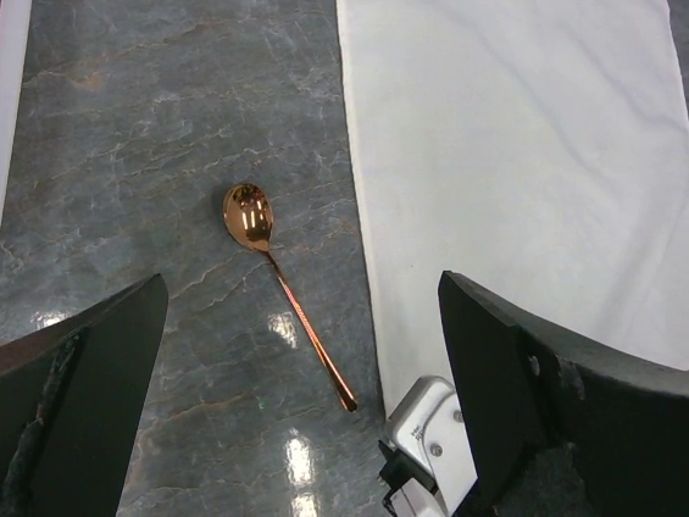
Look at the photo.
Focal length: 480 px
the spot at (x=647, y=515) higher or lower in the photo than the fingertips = Lower.
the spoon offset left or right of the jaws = 0.043 m to the left.
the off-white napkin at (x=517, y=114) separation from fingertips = 0.444 m.
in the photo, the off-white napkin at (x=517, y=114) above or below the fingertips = Above.
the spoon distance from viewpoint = 0.363 m.
